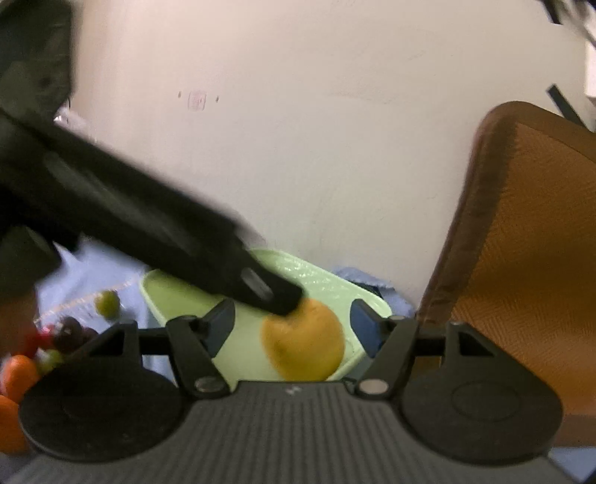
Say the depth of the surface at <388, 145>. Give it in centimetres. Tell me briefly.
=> That's 26.3 centimeters.
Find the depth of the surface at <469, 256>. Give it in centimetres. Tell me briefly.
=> Close to 23.8 centimeters.
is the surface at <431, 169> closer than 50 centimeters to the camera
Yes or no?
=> yes
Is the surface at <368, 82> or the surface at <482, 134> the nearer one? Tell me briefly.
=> The closer one is the surface at <482, 134>.
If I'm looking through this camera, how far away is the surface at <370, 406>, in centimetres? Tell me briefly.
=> Looks like 5.0 centimeters.
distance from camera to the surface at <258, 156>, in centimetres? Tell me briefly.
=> Approximately 33.3 centimeters.
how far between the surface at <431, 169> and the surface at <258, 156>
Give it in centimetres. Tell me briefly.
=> I get 20.4 centimeters.
